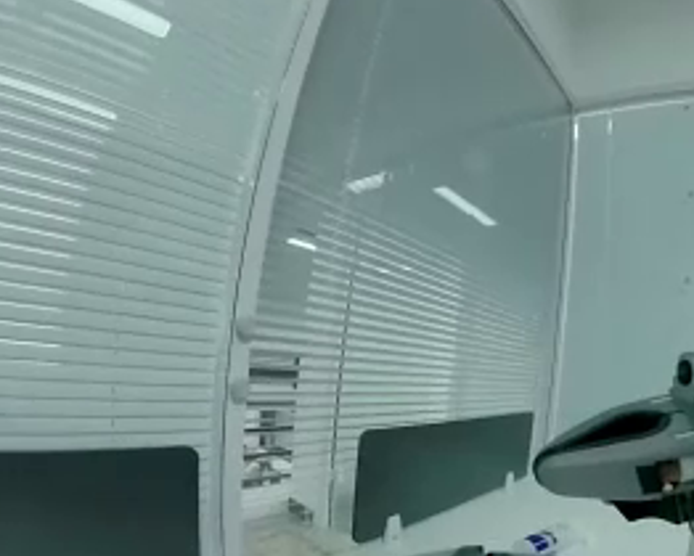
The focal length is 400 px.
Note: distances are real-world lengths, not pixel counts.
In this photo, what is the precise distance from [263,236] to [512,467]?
3.247ft

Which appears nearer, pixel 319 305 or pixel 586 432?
pixel 586 432

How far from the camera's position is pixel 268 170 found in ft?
2.213

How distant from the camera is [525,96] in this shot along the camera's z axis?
127.9 cm

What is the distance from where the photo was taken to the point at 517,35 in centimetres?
126.1

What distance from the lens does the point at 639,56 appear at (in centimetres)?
136.2

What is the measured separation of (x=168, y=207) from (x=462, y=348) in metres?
0.720

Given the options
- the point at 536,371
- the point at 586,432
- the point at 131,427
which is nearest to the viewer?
the point at 586,432

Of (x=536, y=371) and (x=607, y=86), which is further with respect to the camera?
(x=607, y=86)

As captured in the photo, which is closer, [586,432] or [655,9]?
[586,432]

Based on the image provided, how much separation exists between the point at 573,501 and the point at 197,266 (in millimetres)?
1120

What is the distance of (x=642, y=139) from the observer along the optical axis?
1.288 metres

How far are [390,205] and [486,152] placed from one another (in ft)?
1.437

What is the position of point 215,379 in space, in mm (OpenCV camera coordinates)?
(-199, 145, 603)

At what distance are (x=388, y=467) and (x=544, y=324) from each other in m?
0.857

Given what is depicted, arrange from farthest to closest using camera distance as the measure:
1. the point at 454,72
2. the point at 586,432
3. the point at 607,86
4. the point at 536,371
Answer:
the point at 607,86, the point at 536,371, the point at 454,72, the point at 586,432

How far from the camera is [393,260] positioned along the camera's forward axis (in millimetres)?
853

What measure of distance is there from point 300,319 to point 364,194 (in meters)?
0.281

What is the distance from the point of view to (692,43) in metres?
1.190

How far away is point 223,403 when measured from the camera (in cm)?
59.6

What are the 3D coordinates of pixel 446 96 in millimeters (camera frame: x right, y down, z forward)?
(230, -474, 997)

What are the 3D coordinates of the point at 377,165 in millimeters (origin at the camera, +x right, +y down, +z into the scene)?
(56, -233, 843)

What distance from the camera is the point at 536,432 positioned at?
121.3 cm
